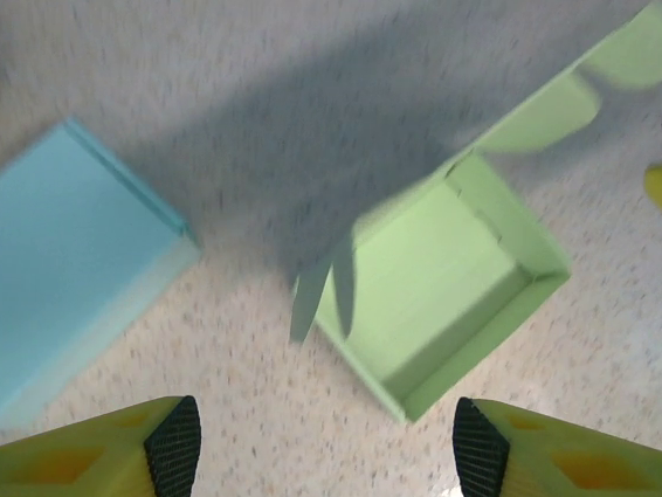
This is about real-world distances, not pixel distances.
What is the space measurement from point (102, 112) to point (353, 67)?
7.44 inches

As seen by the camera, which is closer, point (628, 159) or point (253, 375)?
point (253, 375)

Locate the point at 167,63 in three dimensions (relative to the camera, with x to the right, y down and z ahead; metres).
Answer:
(-0.121, -0.137, 0.334)

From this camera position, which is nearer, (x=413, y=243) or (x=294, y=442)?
(x=294, y=442)

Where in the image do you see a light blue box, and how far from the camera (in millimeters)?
[53,268], 248 millimeters

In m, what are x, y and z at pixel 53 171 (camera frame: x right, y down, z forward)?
(-0.162, -0.045, 0.260)

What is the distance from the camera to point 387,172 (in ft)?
1.111

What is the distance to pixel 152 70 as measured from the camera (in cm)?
33.0

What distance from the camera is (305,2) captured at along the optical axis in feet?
1.193

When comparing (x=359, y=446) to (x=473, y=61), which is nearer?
(x=359, y=446)

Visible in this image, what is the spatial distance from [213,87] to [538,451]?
32.8 cm

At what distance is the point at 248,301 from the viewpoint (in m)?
0.301

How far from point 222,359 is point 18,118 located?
8.60 inches

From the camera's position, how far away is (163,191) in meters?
0.311

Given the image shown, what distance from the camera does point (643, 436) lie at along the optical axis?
31.8 centimetres

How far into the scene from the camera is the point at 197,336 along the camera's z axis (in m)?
0.291

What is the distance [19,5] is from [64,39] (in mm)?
43

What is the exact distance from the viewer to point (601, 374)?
1.064 feet
